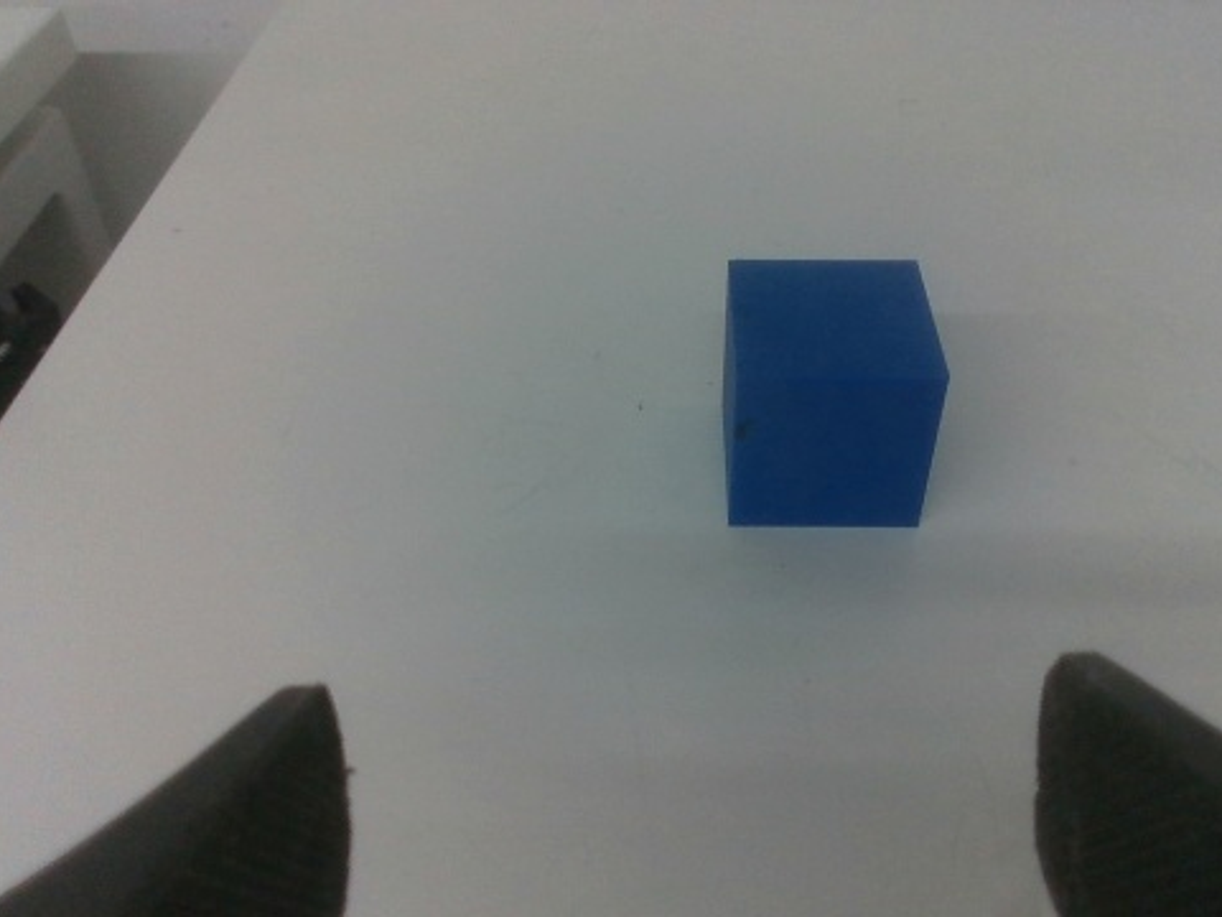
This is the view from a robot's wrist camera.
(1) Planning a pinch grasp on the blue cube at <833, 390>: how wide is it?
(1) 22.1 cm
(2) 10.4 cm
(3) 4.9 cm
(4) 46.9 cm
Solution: 3
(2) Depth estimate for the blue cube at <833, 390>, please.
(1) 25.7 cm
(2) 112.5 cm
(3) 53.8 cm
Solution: 1
